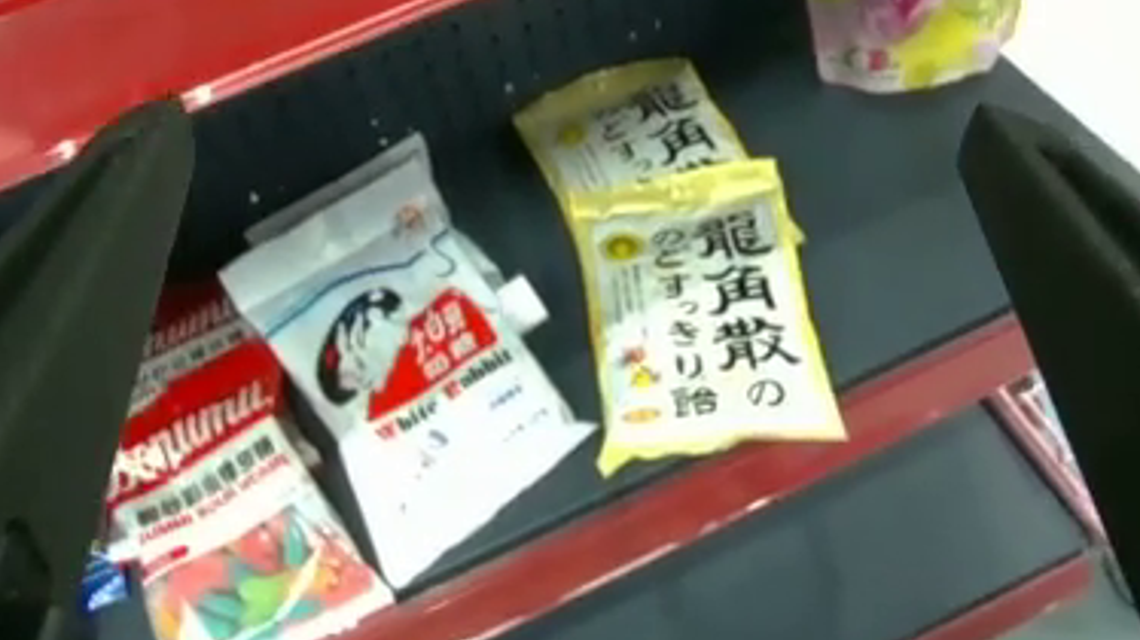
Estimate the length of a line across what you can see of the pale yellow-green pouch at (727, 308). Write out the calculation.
Physical span ≈ 12.2 cm
Edges: (593, 329), (804, 297)
Apparent span = √((804 - 593)² + (329 - 297)²) = 213 px
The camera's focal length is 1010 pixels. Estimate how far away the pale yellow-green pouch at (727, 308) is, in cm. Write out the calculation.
Depth = focal length × physical span / apparent span = 1010 × 12.2 / 213 = 57.8 cm
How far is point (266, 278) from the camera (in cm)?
61.8
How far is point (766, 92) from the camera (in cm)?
70.8
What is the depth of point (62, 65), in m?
0.23
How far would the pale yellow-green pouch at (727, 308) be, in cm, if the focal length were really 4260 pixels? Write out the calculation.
Depth = focal length × physical span / apparent span = 4260 × 12.2 / 213 = 244.0 cm
